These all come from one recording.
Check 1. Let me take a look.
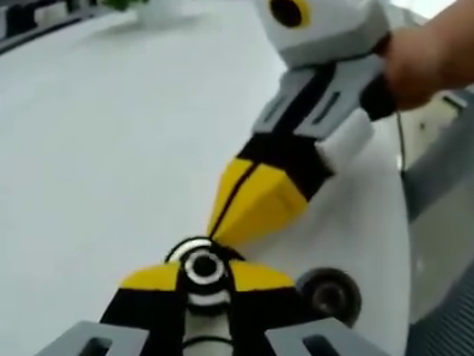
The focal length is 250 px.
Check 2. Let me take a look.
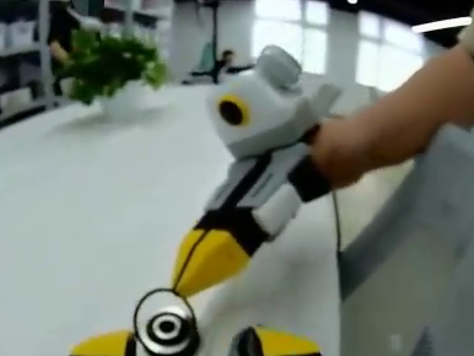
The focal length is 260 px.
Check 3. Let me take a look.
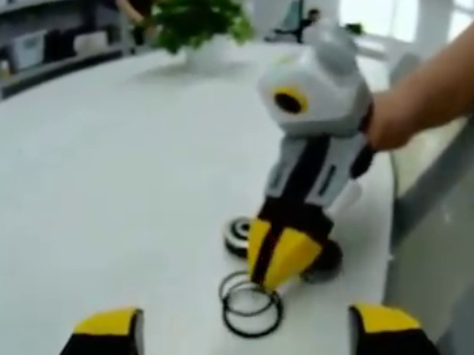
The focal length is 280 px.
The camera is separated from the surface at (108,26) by 232.1 centimeters.
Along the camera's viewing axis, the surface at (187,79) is 78.9 centimeters out.
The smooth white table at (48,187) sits 32.2 centimeters from the camera.
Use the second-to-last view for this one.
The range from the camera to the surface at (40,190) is 34.1 centimeters.
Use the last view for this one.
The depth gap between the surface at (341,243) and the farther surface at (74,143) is 16.7 centimeters.
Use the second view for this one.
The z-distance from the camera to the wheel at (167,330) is 15.6 centimeters.
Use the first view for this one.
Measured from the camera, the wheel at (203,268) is 12.5 centimeters away.
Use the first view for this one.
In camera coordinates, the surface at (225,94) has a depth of 31.4 centimeters.
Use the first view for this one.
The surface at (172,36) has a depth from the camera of 53.6 centimeters.
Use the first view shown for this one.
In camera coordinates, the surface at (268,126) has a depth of 15.5 centimeters.
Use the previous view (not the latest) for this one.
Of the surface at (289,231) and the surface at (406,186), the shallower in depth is the surface at (406,186).
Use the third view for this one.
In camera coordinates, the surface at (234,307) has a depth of 20.4 centimeters.
